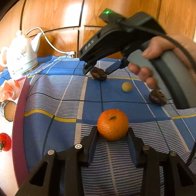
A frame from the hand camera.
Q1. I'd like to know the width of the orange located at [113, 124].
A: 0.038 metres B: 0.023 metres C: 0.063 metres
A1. A

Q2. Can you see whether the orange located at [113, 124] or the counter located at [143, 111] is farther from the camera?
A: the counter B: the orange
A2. A

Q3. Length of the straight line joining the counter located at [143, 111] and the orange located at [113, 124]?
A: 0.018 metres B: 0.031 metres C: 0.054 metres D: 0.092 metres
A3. D

